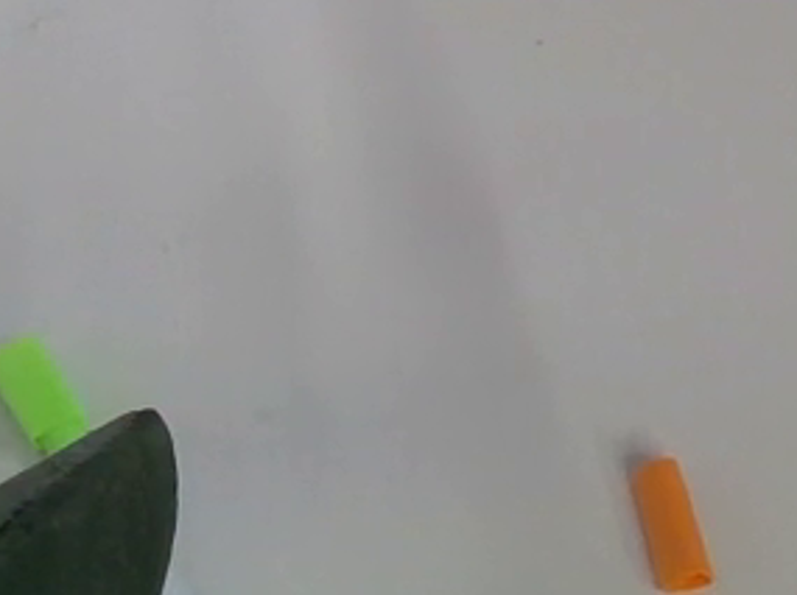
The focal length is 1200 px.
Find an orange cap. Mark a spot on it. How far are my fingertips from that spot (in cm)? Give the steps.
Where the fingertips would meet: pixel (530, 441), depth: about 14.9 cm
Orange cap: pixel (664, 504), depth: about 28.5 cm
Ahead = object depth - fingertip depth = 28.5 - 14.9 = 13.6 cm
Right of the fingertips: about 3.0 cm
Down from the fingertips: about 3.1 cm
Distance = sqrt(ahead^2 + right^2 + down^2) = sqrt(13.6^2 + 3.0^2 + 3.1^2) = 14.3 cm
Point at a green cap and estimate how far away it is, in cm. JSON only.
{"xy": [20, 370], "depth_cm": 27.0}
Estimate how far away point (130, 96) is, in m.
0.333
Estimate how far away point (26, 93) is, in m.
0.327
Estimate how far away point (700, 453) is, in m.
0.300
